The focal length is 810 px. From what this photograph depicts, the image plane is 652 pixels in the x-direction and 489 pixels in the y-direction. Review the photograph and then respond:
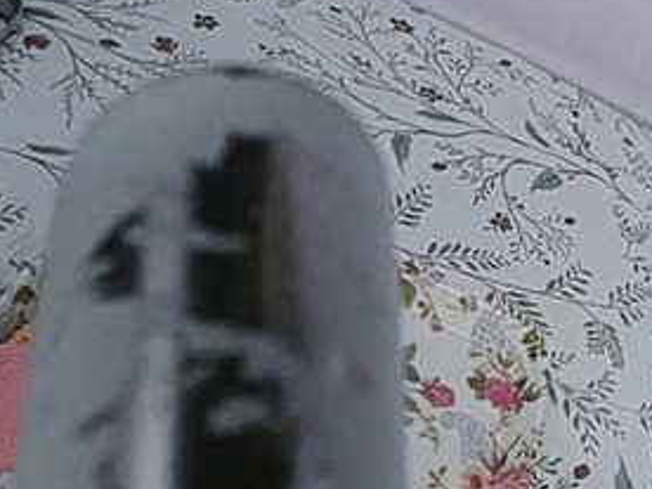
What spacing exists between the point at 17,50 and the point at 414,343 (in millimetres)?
257

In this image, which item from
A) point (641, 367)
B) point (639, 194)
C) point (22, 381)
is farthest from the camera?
point (639, 194)

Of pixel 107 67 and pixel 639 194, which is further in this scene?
pixel 639 194

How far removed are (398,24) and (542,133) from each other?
4.93 inches

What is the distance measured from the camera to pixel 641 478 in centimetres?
34.6

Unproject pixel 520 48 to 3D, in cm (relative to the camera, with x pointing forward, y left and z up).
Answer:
(59.5, -15.2, 14.6)

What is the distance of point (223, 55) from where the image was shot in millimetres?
456

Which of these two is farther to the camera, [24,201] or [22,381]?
[24,201]

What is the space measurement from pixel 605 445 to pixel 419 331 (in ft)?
0.342

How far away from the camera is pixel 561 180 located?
18.87 inches

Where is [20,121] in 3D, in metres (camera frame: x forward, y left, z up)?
(0.368, 0.148, 0.059)

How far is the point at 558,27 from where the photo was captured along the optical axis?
575mm

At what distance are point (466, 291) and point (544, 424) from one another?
2.97 inches

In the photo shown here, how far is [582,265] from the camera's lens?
432 millimetres

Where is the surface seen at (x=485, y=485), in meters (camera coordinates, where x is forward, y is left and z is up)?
(0.315, -0.067, -0.097)

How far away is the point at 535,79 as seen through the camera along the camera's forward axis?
55.4 cm

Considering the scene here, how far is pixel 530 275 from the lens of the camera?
1.351 feet

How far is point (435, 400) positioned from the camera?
13.24 inches

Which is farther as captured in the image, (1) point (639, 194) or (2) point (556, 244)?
(1) point (639, 194)

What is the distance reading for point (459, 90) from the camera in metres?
0.511

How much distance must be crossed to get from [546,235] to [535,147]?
0.259 ft

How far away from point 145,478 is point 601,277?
0.401 metres

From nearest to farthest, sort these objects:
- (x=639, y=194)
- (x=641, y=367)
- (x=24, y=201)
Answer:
(x=24, y=201) < (x=641, y=367) < (x=639, y=194)
